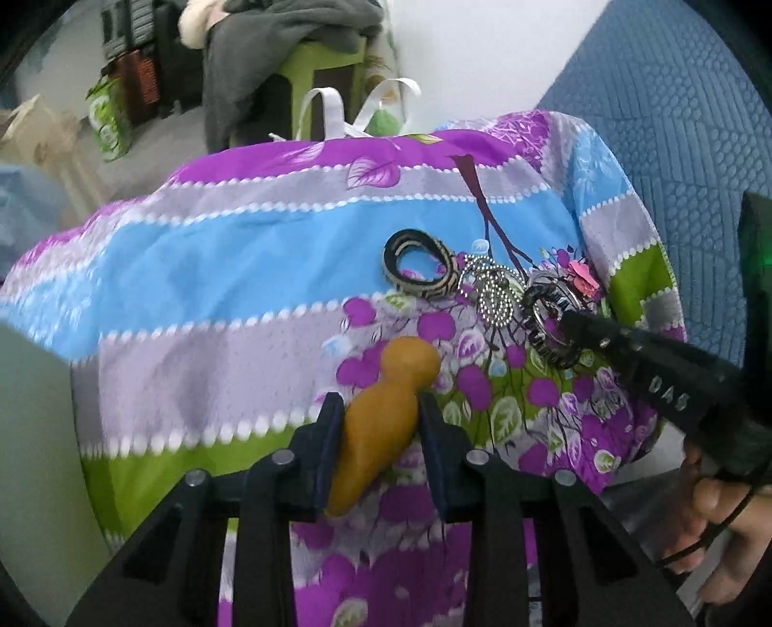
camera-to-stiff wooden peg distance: 11 cm
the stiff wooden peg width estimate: 3 cm
